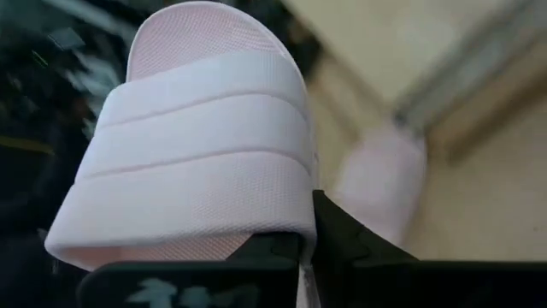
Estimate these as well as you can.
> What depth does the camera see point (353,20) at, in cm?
Roughly 29.3 cm
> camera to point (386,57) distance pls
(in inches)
Roughly 10.1 in
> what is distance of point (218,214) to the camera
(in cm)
Roughly 7.7 cm
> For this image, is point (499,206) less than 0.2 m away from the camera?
No
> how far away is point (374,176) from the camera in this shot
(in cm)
Roughly 33.3 cm
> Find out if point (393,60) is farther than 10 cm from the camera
Yes
